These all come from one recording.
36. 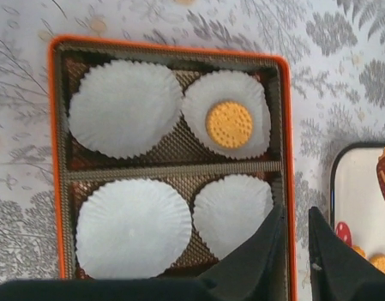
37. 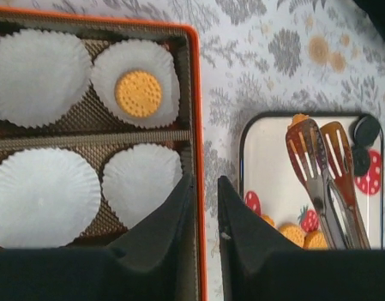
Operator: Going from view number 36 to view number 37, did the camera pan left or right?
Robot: right
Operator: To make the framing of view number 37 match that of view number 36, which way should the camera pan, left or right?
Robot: left
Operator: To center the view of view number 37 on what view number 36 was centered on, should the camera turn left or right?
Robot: left
